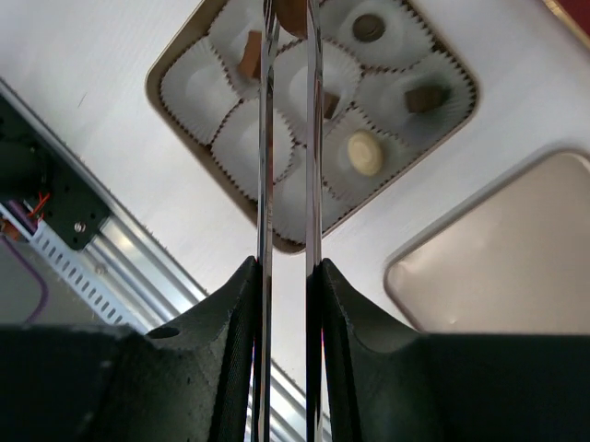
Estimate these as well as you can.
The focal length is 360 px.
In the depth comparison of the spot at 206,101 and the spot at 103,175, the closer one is the spot at 206,101.
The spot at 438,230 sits 30.2 cm from the camera.
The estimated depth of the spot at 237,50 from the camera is 29.6 cm.
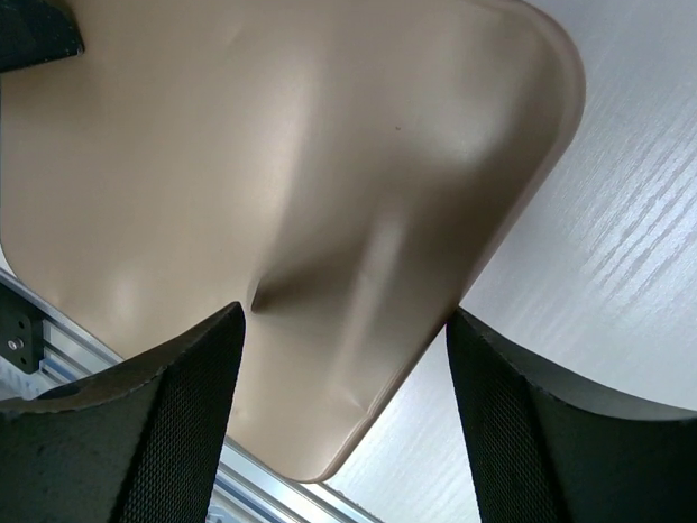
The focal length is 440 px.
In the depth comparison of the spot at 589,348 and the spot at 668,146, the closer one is the spot at 668,146.
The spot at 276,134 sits 12.8 cm from the camera.
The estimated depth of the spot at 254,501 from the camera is 32.0 cm.
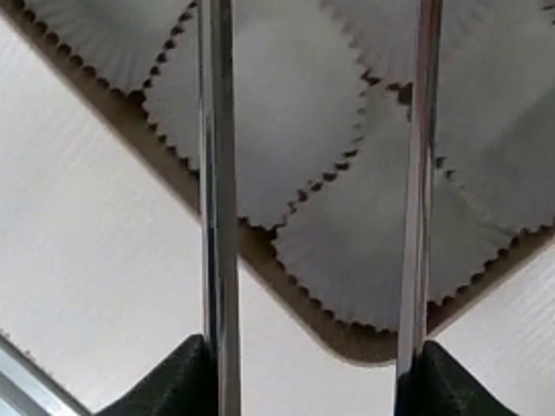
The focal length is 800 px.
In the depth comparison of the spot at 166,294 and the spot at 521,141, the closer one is the spot at 521,141.
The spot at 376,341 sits 26.1 cm from the camera.
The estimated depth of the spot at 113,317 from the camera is 32.1 cm.
